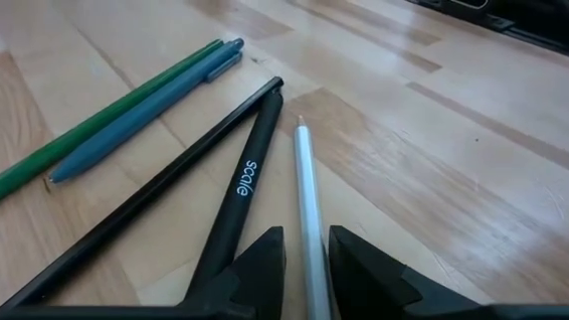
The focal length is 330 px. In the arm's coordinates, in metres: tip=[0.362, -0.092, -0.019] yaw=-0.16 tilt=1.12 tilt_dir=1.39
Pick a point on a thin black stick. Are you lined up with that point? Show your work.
Thin black stick: pixel (171, 176)
Where the gripper would land if lowered vertically: (303, 241)
Offset right in the image ≈ -0.048 m
Offset up in the image ≈ 0.021 m
Image right, in the arm's axes = (cos(yaw), sin(yaw)) = (cos(-0.16), sin(-0.16)) = (0.987, -0.159)
Image up, in the arm's axes = (-sin(yaw), cos(yaw)) = (0.159, 0.987)
Move = offset right × image right + offset up × image up = -0.048 × (0.987, -0.159) + 0.021 × (0.159, 0.987) = (-0.044, 0.028) m
Target = tip + move = (0.362, -0.092) + (-0.044, 0.028) = (0.318, -0.064) m
Distance to move = √((-0.044)² + 0.028²) = 0.052 m
Lined up (within 0.02 m)? 0.052 ≥ 0.02, so no
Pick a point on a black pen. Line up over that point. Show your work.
Black pen: pixel (245, 186)
Where the gripper would land if lowered vertically: (303, 241)
Offset right in the image ≈ -0.021 m
Offset up in the image ≈ 0.015 m
Image right, in the arm's axes = (cos(yaw), sin(yaw)) = (cos(-0.16), sin(-0.16)) = (0.987, -0.159)
Image up, in the arm's axes = (-sin(yaw), cos(yaw)) = (0.159, 0.987)
Move = offset right × image right + offset up × image up = -0.021 × (0.987, -0.159) + 0.015 × (0.159, 0.987) = (-0.018, 0.018) m
Target = tip + move = (0.362, -0.092) + (-0.018, 0.018) = (0.344, -0.074) m
Distance to move = √((-0.018)² + 0.018²) = 0.025 m
Lined up already (within 0.02 m)? 0.025 ≥ 0.02, so no
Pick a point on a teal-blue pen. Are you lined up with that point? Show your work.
Teal-blue pen: pixel (139, 116)
Where the gripper would land if lowered vertically: (303, 241)
Offset right in the image ≈ -0.067 m
Offset up in the image ≈ 0.054 m
Image right, in the arm's axes = (cos(yaw), sin(yaw)) = (cos(-0.16), sin(-0.16)) = (0.987, -0.159)
Image up, in the arm's axes = (-sin(yaw), cos(yaw)) = (0.159, 0.987)
Move = offset right × image right + offset up × image up = -0.067 × (0.987, -0.159) + 0.054 × (0.159, 0.987) = (-0.058, 0.064) m
Target = tip + move = (0.362, -0.092) + (-0.058, 0.064) = (0.304, -0.028) m
Distance to move = √((-0.058)² + 0.064²) = 0.086 m
Lined up (within 0.02 m)? 0.086 ≥ 0.02, so no
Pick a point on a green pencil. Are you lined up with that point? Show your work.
Green pencil: pixel (89, 127)
Where the gripper would land if lowered vertically: (303, 241)
Offset right in the image ≈ -0.085 m
Offset up in the image ≈ 0.045 m
Image right, in the arm's axes = (cos(yaw), sin(yaw)) = (cos(-0.16), sin(-0.16)) = (0.987, -0.159)
Image up, in the arm's axes = (-sin(yaw), cos(yaw)) = (0.159, 0.987)
Move = offset right × image right + offset up × image up = -0.085 × (0.987, -0.159) + 0.045 × (0.159, 0.987) = (-0.077, 0.058) m
Target = tip + move = (0.362, -0.092) + (-0.077, 0.058) = (0.285, -0.034) m
Distance to move = √((-0.077)² + 0.058²) = 0.096 m
Lined up (within 0.02 m)? 0.096 ≥ 0.02, so no
